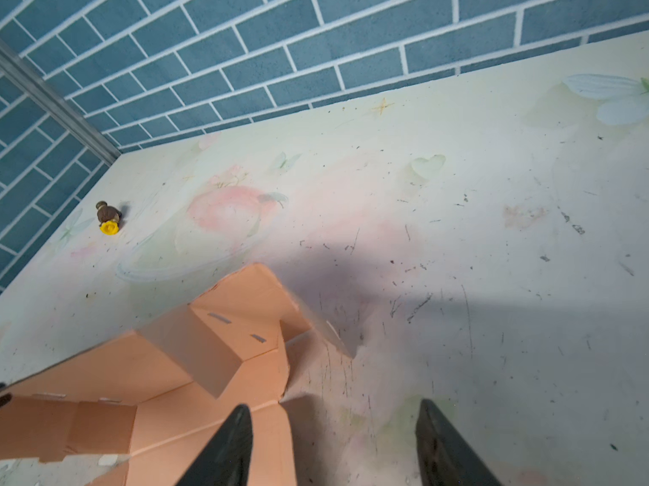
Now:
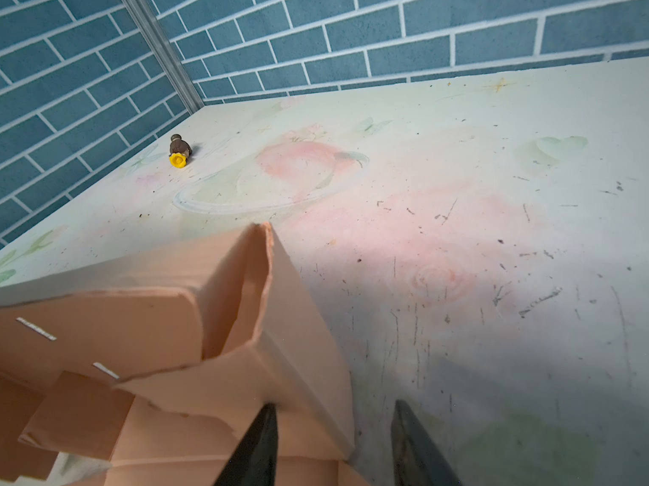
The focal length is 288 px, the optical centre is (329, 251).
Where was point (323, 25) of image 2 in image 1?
[220, 69]
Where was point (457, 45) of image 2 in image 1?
[342, 73]
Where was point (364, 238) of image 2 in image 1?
[294, 279]
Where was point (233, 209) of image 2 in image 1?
[178, 271]
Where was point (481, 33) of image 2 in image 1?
[358, 63]
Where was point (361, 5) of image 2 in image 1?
[250, 49]
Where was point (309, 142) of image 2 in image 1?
[234, 187]
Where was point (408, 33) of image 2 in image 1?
[299, 68]
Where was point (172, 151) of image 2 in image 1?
[102, 221]
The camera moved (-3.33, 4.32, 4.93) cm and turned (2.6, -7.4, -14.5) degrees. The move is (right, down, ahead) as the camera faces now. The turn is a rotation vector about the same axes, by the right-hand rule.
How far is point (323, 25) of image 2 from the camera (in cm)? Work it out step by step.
Match in image 1: (220, 69)
Lens distortion: small, but non-square pixels can throw off triangulation
Depth by eye ≈ 43.6 cm
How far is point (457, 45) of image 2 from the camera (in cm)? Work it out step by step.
Match in image 1: (342, 73)
Lens distortion: small, but non-square pixels can throw off triangulation
Depth by eye ≈ 36.2 cm
